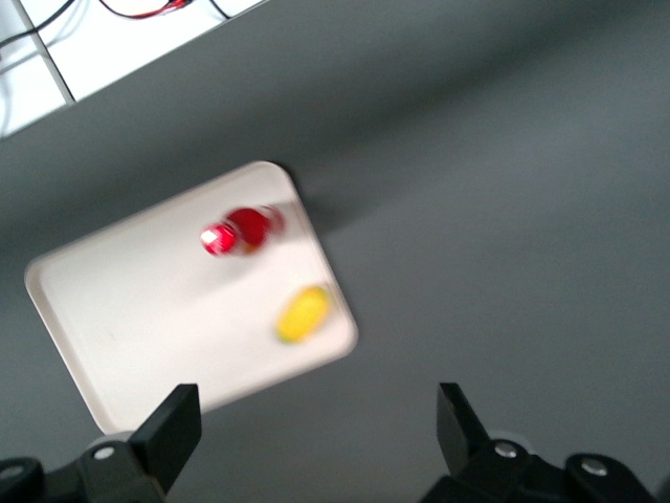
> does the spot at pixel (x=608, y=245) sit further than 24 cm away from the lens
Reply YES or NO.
YES
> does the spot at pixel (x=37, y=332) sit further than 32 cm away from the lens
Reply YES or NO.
YES
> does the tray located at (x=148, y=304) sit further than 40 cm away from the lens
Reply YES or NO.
YES
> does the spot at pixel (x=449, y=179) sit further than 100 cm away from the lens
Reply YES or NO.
NO
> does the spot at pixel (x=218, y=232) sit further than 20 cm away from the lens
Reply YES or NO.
YES
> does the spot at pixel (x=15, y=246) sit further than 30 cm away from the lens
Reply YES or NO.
YES
